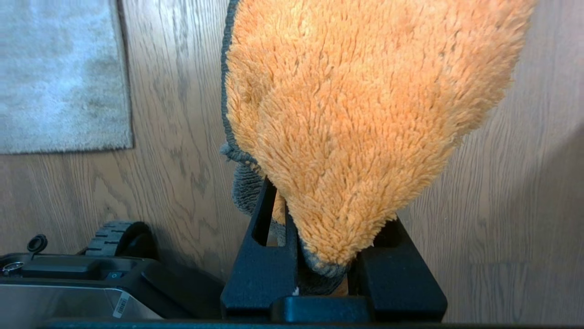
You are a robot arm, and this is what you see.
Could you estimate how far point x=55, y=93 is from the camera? 54.4cm
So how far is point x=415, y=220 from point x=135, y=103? 58.7cm
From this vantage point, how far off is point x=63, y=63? 53.6cm
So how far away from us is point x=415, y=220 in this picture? 57.0cm
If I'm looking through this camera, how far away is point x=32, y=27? 53.0cm
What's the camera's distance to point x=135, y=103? 55.7cm
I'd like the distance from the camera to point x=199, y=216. 59.2cm
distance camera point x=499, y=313 58.9cm
